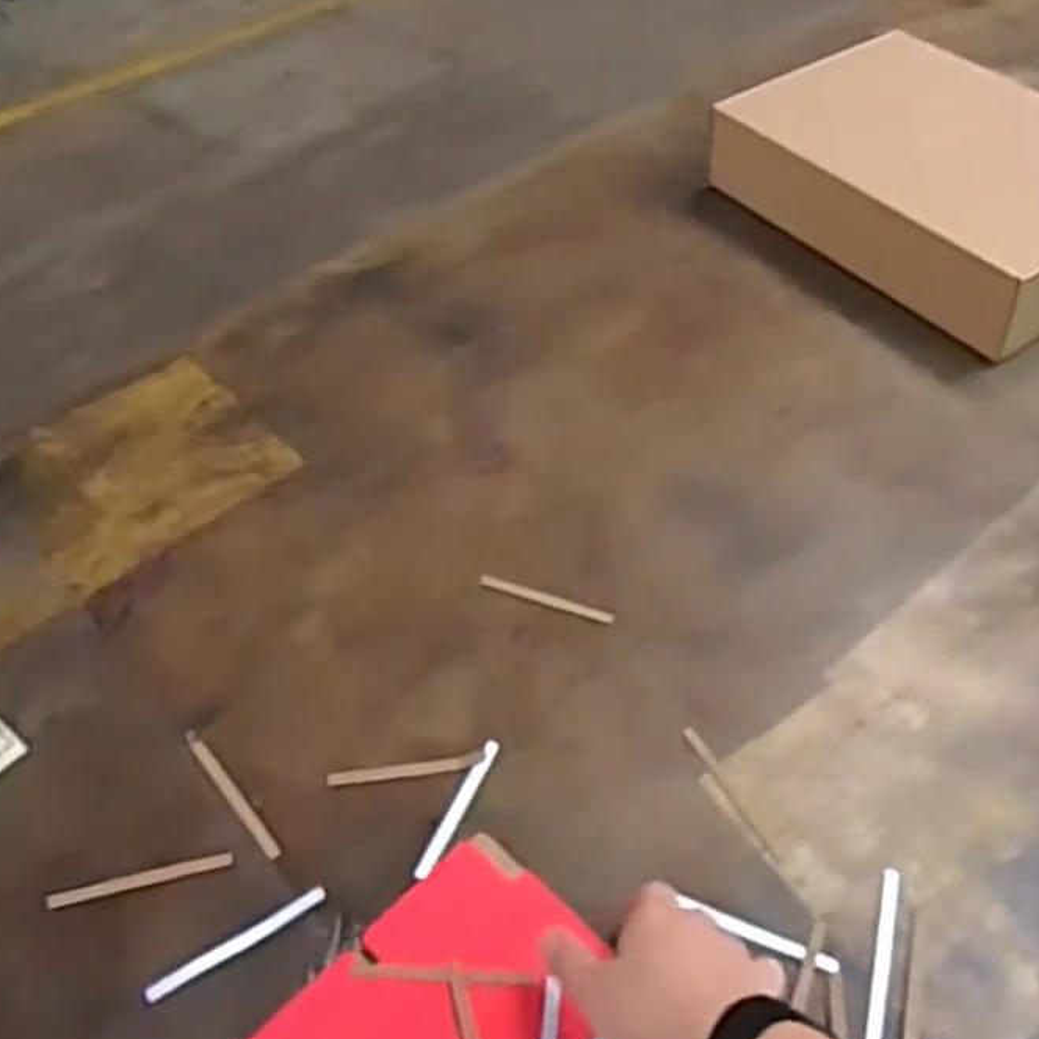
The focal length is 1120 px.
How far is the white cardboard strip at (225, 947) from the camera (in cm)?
60.0
